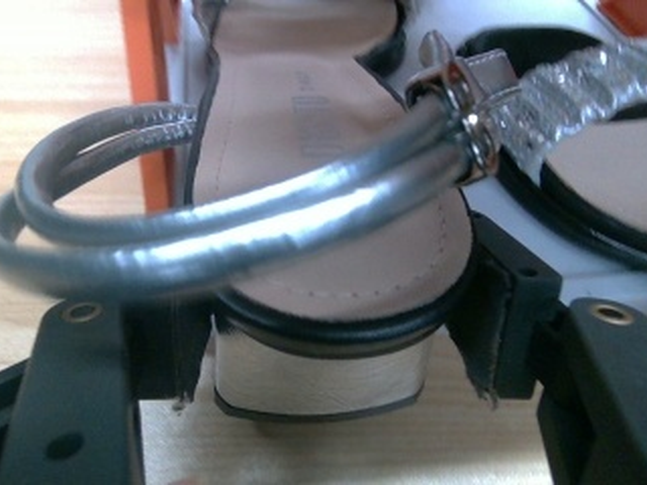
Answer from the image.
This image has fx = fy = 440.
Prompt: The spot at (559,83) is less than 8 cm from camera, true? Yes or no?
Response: no

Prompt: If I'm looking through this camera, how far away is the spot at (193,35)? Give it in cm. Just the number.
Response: 19.2

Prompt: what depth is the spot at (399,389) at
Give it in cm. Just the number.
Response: 8.9

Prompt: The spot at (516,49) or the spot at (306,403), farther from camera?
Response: spot at (516,49)

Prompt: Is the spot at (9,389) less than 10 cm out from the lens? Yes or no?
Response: yes

